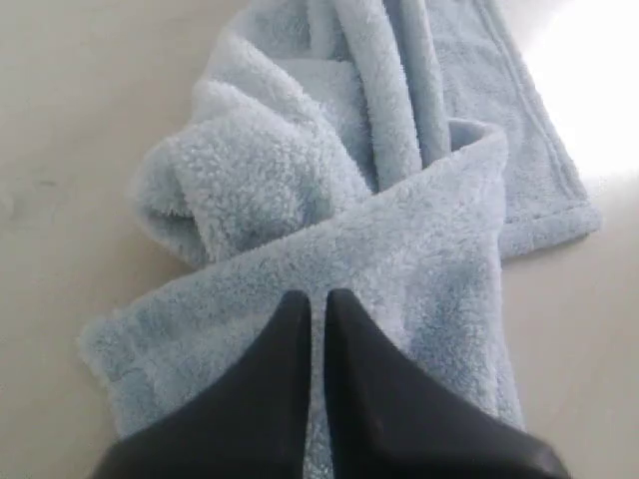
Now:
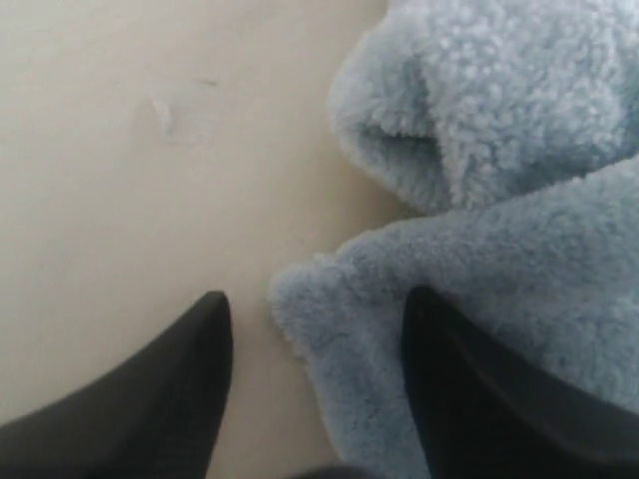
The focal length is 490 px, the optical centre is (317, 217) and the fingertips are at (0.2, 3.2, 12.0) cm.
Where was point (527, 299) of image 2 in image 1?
[254, 319]
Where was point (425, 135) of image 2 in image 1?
[189, 215]
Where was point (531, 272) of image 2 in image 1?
[253, 299]
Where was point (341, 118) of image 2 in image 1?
[133, 204]
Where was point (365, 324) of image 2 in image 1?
[151, 360]
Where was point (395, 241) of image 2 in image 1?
[169, 294]
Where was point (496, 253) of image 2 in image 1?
[233, 289]
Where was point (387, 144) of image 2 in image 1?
[170, 223]
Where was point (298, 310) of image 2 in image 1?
[97, 353]
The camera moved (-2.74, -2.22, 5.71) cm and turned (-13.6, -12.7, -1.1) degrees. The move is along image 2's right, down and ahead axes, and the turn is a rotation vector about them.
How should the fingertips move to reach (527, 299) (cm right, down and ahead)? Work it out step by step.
Same point in image 1: (254, 319)
Lens distortion: small
Without the rotation = (254, 319) rotated by (13.6, 12.7, 1.1) degrees = (363, 200)
Disparity in x = 363 − 527 = -164 px
Pixels from centre = 363 − 317 = 46 px
Depth = (focal length × move right − pixels from centre × move ahead) / disparity = (490 × (-2.74) − 46 × 5.71) / (-164) = (-1342.6 − 262.66) / (-164) = -1605.26 / (-164) = 9.8 cm
Right of the camera = (x − centre x) × depth / focal length = (527 − 317) × 9.8 / 490 = 4.2 cm
Down from the camera = (y − centre y) × depth / focal length = (299 − 217) × 9.8 / 490 = 1.6 cm
From the fingertips = (right, down, depth) − fingertips = (4.2, 1.6, 9.8) − (0.2, 3.2, 12.0) = (4.0, -1.6, -2.2) cm
If I closed now, would that point be between the fingertips? no
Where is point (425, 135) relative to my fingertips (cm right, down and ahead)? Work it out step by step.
Same point in image 1: (189, 215)
Lens distortion: small
Without the rotation = (189, 215) rotated by (13.6, 12.7, 1.1) degrees = (300, 96)
Disparity in x = 300 − 425 = -125 px
Pixels from centre = 300 − 317 = -17 px
Depth = (focal length × move right − pixels from centre × move ahead) / disparity = (490 × (-2.74) − (-17) × 5.71) / (-125) = (-1342.6 − (-97.07)) / (-125) = -1245.53 / (-125) = 10.0 cm
Right of the camera = (x − centre x) × depth / focal length = (425 − 317) × 10.0 / 490 = 2.2 cm
Down from the camera = (y − centre y) × depth / focal length = (135 − 217) × 10.0 / 490 = -1.7 cm
From the fingertips = (right, down, depth) − fingertips = (2.2, -1.7, 10.0) − (0.2, 3.2, 12.0) = (2.0, -4.9, -2.0) cm
If I closed now, would that point be between the fingertips? no
